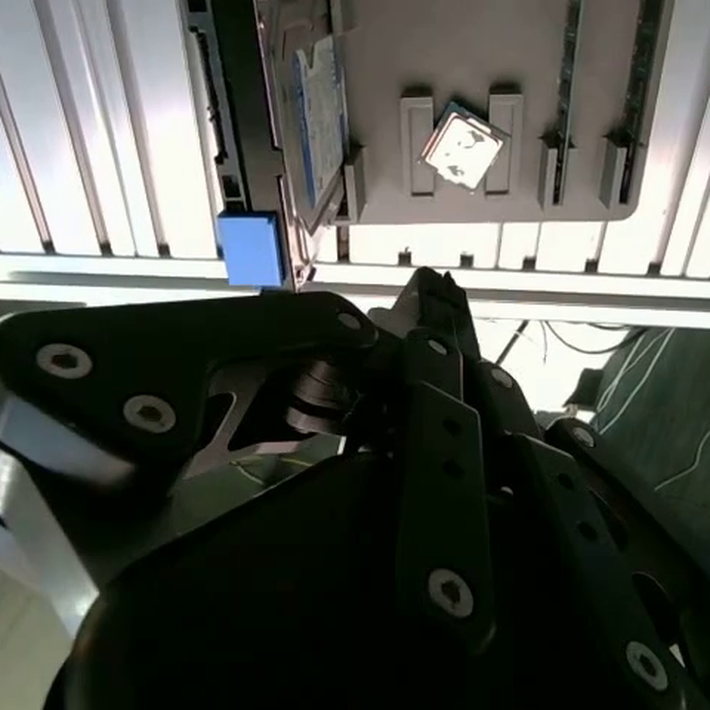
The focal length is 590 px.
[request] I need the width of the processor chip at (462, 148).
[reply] roughly 1.4 in
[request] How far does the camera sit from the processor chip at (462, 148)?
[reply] roughly 12.7 in
